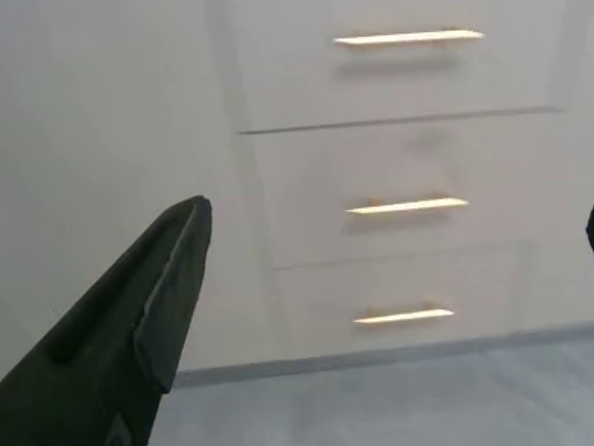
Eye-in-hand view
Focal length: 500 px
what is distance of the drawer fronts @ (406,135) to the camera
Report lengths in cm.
60.8
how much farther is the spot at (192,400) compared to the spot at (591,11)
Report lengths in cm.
42.8
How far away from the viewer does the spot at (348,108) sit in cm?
58.4
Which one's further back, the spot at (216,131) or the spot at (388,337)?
spot at (388,337)
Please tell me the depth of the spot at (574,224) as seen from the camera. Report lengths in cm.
70.2
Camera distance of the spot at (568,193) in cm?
66.6
